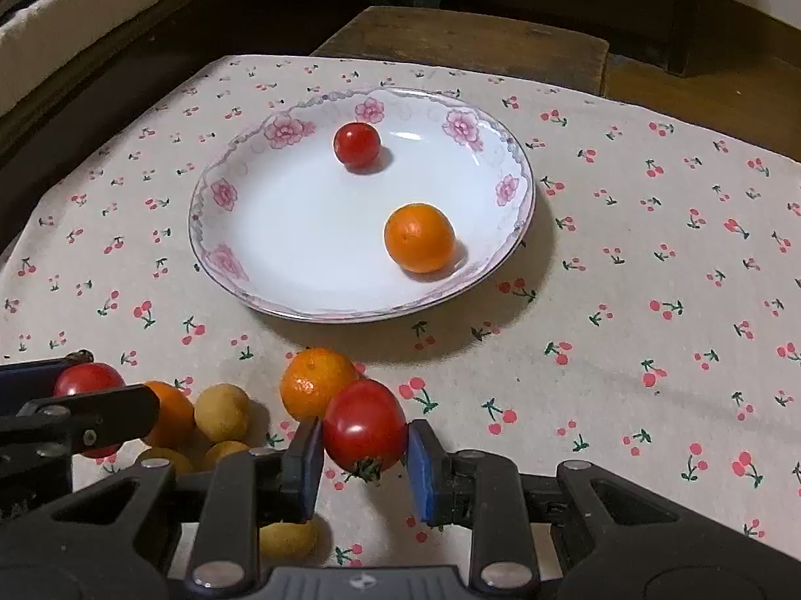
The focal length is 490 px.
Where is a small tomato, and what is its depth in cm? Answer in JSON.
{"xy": [357, 145], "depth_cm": 27.9}
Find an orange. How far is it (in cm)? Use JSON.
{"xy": [418, 239], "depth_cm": 22.1}
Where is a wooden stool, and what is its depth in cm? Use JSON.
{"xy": [463, 39], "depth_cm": 41.5}
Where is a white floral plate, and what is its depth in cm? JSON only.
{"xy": [250, 253], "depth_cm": 25.8}
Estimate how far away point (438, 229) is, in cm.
22.0
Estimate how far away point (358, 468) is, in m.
0.14
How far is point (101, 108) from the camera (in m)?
0.36
